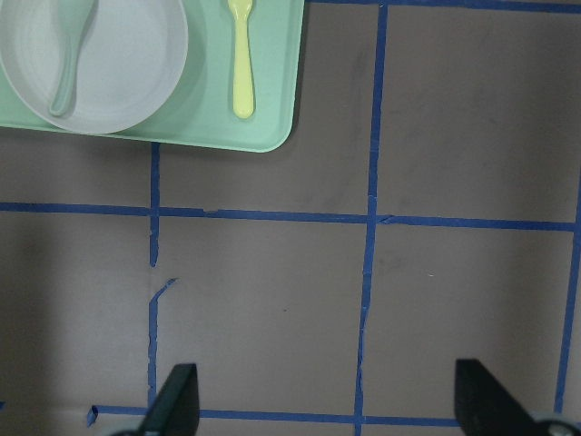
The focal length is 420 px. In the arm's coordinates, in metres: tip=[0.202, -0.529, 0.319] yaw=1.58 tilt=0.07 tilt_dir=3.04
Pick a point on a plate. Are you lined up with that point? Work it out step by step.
Plate: pixel (133, 50)
Where the gripper would land: (303, 262)
Error right in the image ≈ -0.177 m
Error up in the image ≈ 0.236 m
Image right, in the arm's axes = (cos(yaw), sin(yaw)) = (cos(1.58), sin(1.58)) = (-0.009, 1.000)
Image up, in the arm's axes = (-sin(yaw), cos(yaw)) = (-1.000, -0.009)
Move = error right × image right + error up × image up = -0.177 × (-0.009, 1.000) + 0.236 × (-1.000, -0.009) = (-0.234, -0.179) m
Target = tip + move = (0.202, -0.529) + (-0.234, -0.179) = (-0.032, -0.708) m
Distance to move = √((-0.234)² + (-0.179)²) = 0.295 m
Lined up (within 0.02 m)? 0.295 ≥ 0.02, so no
